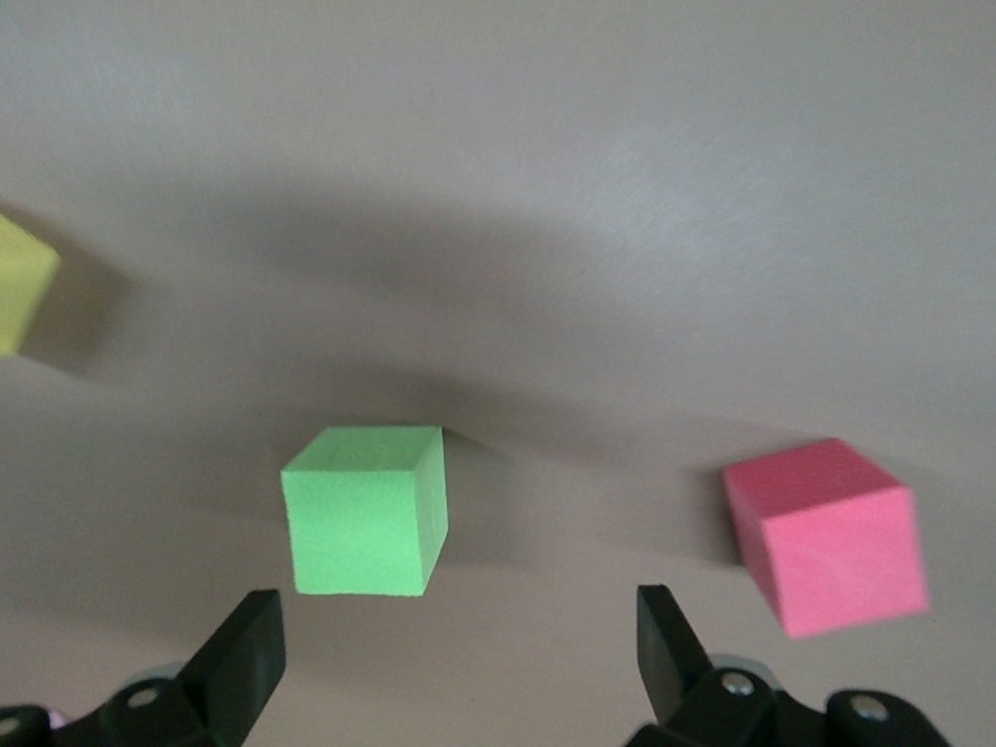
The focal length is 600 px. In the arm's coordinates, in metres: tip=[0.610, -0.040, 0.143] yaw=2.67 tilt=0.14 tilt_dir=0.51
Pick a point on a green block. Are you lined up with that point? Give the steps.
Green block: pixel (366, 508)
Spot straight below the gripper: (499, 428)
Error right in the picture: about -0.052 m
Error up in the picture: about -0.015 m
Picture right, in the arm's axes = (cos(yaw), sin(yaw)) = (cos(2.67), sin(2.67)) = (-0.891, 0.454)
Picture up, in the arm's axes = (-sin(yaw), cos(yaw)) = (-0.454, -0.891)
Move = error right * picture right + error up * picture up = -0.052 * (-0.891, 0.454) + (-0.015) * (-0.454, -0.891) = (0.053, -0.010) m
Goal = tip + move = (0.610, -0.040) + (0.053, -0.010) = (0.663, -0.050) m
Distance to move = sqrt(0.053^2 + (-0.010)^2) = 0.054 m
Lined up (within 0.02 m)? 0.054 >= 0.02, so no
